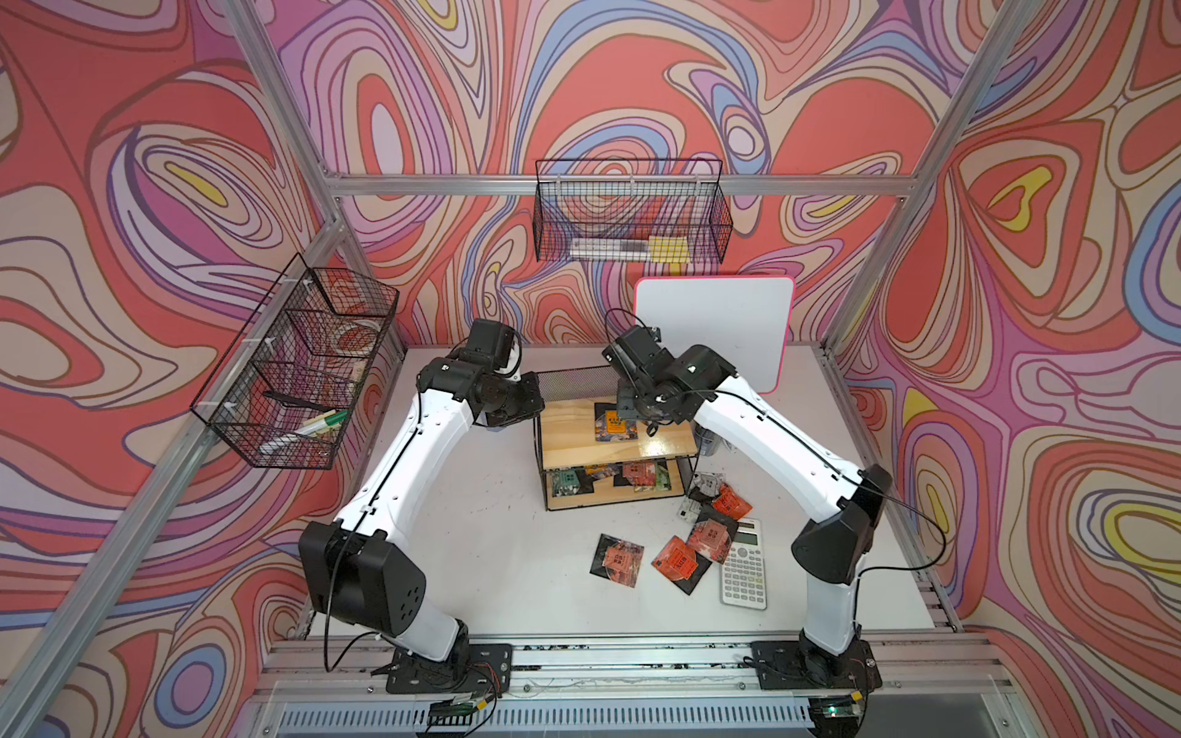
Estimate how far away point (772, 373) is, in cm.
105.0
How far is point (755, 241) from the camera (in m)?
1.029
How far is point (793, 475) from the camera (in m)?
0.487
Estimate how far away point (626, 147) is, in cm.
88.5
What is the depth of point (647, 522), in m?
0.917
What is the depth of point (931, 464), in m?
0.887
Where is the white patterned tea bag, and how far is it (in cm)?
(708, 483), 93.9 cm
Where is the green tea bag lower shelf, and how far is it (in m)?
(563, 483), 0.945 m
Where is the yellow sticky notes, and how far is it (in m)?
(661, 245), 0.924 m
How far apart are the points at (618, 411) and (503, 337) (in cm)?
20.5
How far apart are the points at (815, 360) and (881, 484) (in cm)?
79.9
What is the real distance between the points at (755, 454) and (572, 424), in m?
0.424
